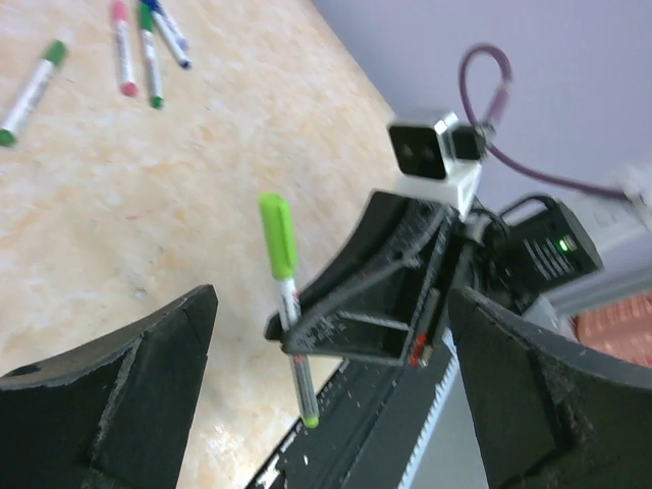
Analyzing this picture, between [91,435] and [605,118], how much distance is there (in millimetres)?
773

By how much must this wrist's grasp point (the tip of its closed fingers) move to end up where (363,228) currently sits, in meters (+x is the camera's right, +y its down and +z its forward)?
(0.020, -0.030, 0.107)

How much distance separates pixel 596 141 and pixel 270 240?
26.66 inches

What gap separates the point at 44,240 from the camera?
0.282m

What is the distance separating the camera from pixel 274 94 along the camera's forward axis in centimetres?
53.4

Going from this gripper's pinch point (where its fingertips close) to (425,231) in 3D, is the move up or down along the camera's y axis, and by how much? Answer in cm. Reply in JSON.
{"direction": "up", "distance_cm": 2.7}

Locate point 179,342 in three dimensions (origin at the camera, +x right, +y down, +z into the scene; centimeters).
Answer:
(-4.4, 2.8, 11.4)

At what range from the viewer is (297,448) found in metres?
0.331

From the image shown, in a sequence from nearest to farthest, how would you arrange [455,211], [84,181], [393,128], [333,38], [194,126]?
[455,211] < [393,128] < [84,181] < [194,126] < [333,38]

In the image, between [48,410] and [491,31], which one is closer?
[48,410]

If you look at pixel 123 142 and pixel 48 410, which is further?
pixel 123 142

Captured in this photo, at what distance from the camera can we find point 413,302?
233mm

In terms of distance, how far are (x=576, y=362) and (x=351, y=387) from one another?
1.116 feet

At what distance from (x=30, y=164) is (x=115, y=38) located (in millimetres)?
185

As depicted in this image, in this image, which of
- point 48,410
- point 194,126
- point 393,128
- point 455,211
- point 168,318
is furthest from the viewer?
point 194,126

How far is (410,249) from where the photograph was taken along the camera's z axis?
0.224 m

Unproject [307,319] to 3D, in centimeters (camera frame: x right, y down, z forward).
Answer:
(-1.2, 3.8, 20.2)

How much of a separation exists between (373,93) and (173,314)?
0.696 meters

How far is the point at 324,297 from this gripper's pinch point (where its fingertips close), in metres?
0.079

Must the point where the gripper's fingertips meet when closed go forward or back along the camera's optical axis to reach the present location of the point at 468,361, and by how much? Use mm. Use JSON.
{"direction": "back", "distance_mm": 22}

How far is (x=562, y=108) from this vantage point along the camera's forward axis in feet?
2.141

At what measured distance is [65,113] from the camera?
334mm

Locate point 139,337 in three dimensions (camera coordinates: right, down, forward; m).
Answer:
(-0.046, 0.022, 0.095)

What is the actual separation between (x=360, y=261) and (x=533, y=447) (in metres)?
0.162

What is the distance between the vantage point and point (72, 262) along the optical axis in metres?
0.287

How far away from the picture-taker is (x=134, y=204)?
338mm

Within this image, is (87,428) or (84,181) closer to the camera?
(87,428)
